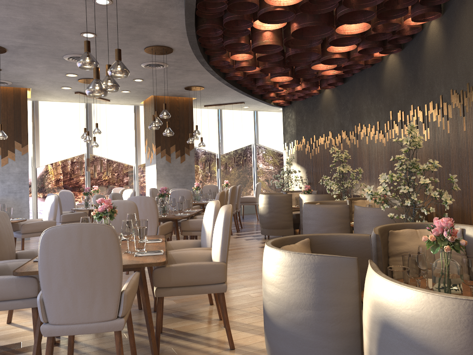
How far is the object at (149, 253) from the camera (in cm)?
300.3
